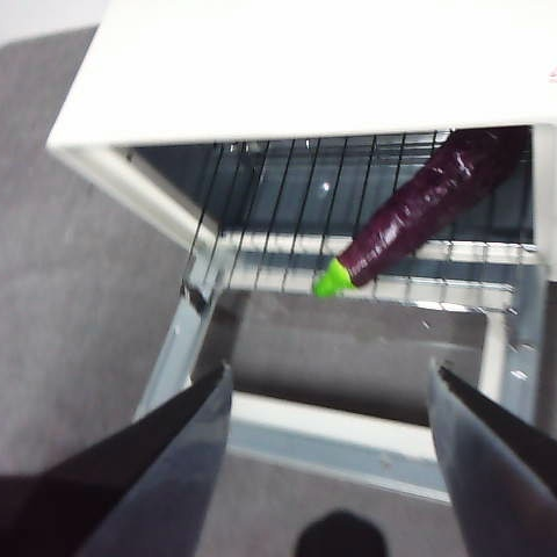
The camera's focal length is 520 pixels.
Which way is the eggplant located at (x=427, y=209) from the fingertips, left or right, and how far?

right 5.9 centimetres

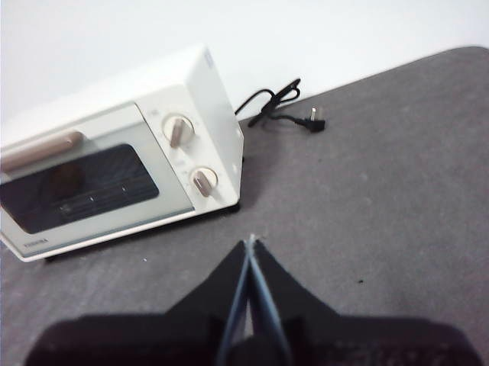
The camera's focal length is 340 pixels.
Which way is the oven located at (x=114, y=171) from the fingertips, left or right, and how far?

left 17.5 centimetres

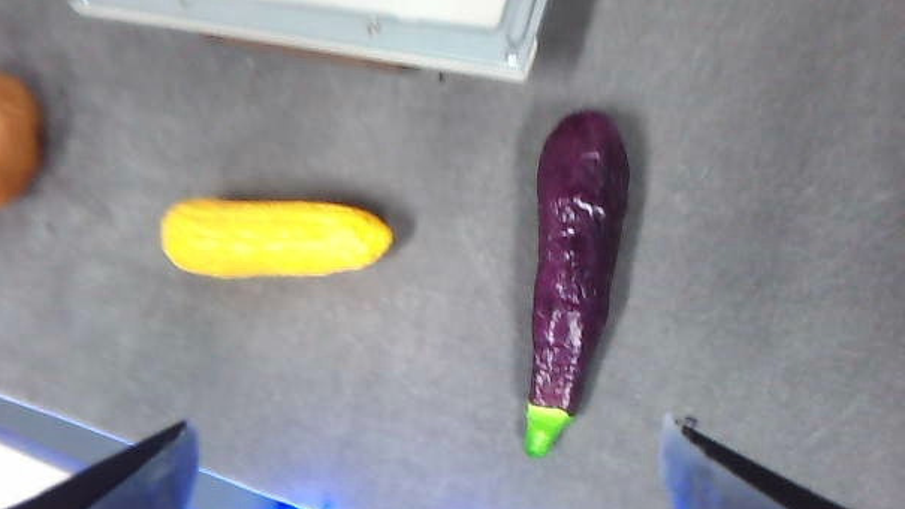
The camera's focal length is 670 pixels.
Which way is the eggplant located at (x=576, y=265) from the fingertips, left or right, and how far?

right 6.4 centimetres

